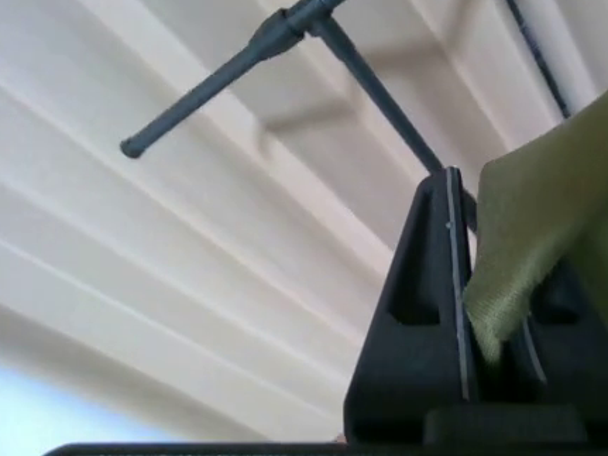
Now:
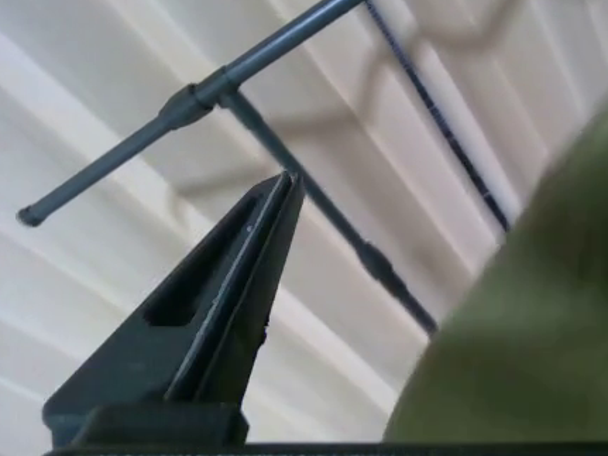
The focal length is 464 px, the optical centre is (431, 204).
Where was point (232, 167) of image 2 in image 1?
[317, 102]
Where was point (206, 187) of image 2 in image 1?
[292, 121]
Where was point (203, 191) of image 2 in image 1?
[290, 126]
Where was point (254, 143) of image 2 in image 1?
[341, 76]
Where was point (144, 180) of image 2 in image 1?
[232, 114]
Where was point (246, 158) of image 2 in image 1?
[331, 93]
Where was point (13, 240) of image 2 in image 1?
[118, 172]
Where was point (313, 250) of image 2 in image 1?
[394, 189]
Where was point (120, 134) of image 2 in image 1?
[209, 67]
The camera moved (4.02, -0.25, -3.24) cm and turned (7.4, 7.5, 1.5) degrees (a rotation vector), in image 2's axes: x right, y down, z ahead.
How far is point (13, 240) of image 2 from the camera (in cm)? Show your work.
In image 1: (118, 172)
Lens distortion: small
Without the rotation = (118, 172) rotated by (-7.4, -7.5, -1.5) degrees = (20, 242)
Disparity in x = 20 - 13 = 7 px, too small to triangulate
Depth ~ 70.2 cm
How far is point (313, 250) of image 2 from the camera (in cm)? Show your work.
In image 1: (394, 189)
Lens distortion: small
Without the rotation = (394, 189) rotated by (-7.4, -7.5, -1.5) degrees = (332, 251)
Disparity in x = 332 - 313 = 19 px
Pixels from centre = 332 - 431 = -99 px
Depth = (focal length * move right - pixels from centre * move ahead) / disparity = (464 * 4.02 - (-99) * (-3.24)) / 19 = (1865.28 - 320.76) / 19 = 1544.52 / 19 = 81.3 cm
